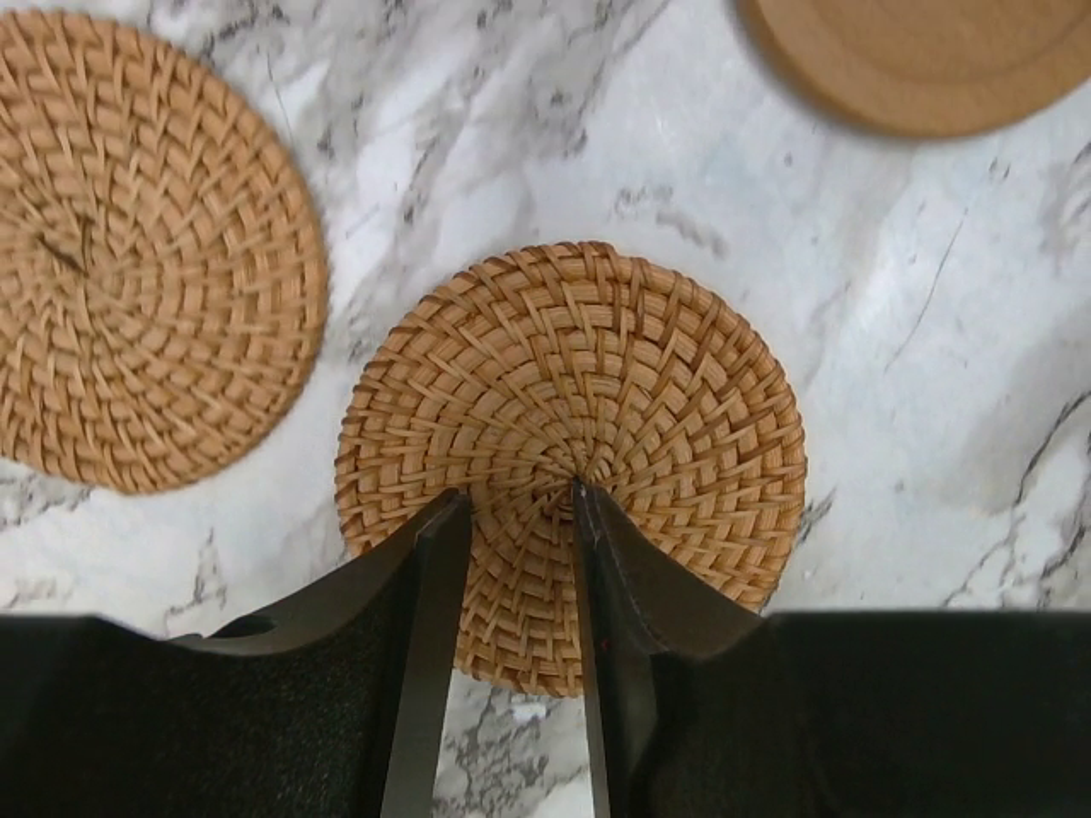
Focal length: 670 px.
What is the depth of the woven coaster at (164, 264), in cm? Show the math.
Physical size ≈ 9.3 cm
Edges: (163, 43), (163, 488)
Size in the image = 488 - 43 = 445 px
Depth = focal length × physical size / size in the image = 670 × 9.3 / 445 = 14.0 cm
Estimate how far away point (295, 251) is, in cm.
14.0
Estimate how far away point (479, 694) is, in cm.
17.0
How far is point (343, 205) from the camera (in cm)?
14.3
